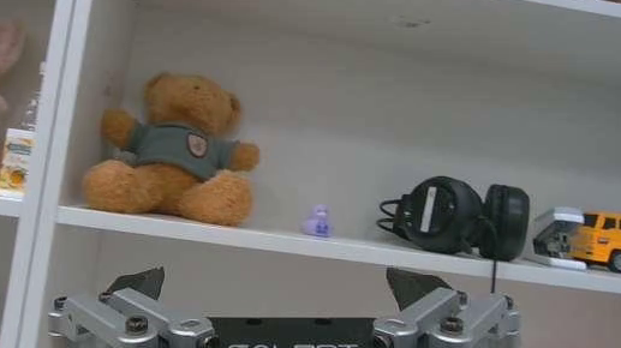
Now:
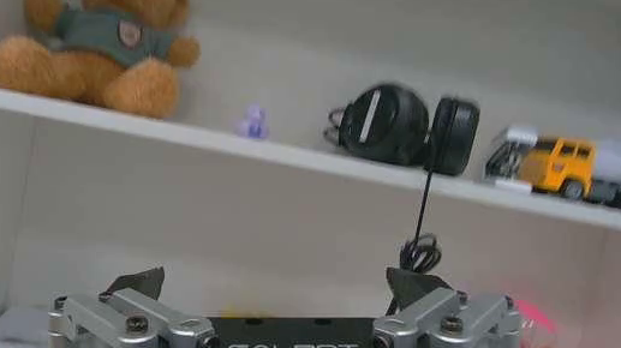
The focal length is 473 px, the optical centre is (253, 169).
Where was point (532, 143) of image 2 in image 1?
[579, 221]
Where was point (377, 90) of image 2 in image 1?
[432, 183]
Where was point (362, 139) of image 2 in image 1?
[423, 231]
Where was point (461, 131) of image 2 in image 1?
[515, 217]
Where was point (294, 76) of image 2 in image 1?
[341, 167]
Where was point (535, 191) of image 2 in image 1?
[588, 267]
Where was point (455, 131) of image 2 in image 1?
[510, 217]
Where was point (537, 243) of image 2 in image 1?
[587, 311]
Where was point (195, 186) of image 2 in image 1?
[254, 278]
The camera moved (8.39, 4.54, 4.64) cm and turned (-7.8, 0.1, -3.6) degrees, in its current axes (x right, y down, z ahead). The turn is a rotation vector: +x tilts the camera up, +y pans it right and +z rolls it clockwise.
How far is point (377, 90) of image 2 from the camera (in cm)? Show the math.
In image 1: (432, 183)
Lens distortion: small
Corrected for the turn = (432, 183) rotated by (7.8, -0.1, 3.6) degrees = (432, 130)
Shift in x = 432 - 377 = 55 px
Pixels from centre = 432 - 253 = 179 px
Depth = (focal length × move right - pixels from centre × move ahead) / shift = (473 × 8.39 - 179 × 4.64) / 55 = (3968.47 - 830.56) / 55 = 3137.91 / 55 = 57.1 cm
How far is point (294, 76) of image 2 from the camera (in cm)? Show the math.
In image 1: (341, 167)
Lens distortion: small
Corrected for the turn = (341, 167) rotated by (7.8, -0.1, 3.6) degrees = (343, 108)
Shift in x = 343 - 294 = 49 px
Pixels from centre = 343 - 253 = 90 px
Depth = (focal length × move right - pixels from centre × move ahead) / shift = (473 × 8.39 - 90 × 4.64) / 49 = (3968.47 - 417.6) / 49 = 3550.87 / 49 = 72.5 cm
